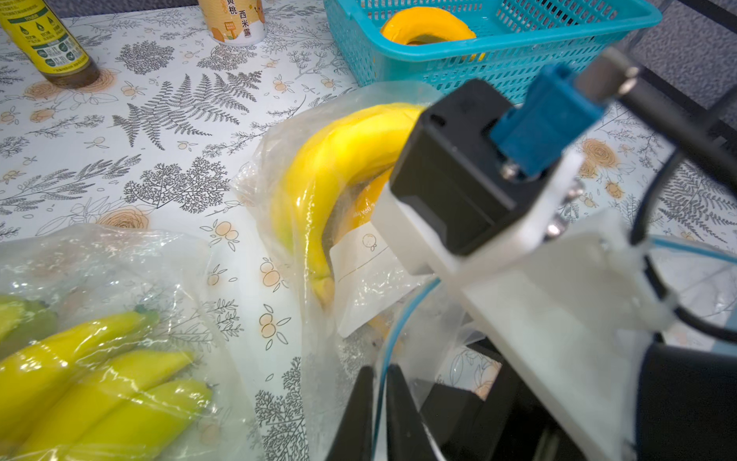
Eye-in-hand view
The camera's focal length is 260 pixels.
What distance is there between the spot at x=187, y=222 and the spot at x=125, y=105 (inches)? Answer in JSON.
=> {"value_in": 6.4}
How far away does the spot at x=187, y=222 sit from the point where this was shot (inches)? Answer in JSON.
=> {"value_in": 8.9}
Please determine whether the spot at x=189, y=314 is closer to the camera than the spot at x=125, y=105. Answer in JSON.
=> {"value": true}
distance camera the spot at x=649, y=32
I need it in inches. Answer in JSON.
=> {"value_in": 15.6}
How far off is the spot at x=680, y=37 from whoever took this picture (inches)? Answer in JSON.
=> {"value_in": 14.5}
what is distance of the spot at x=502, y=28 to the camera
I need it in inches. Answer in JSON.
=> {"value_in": 16.8}
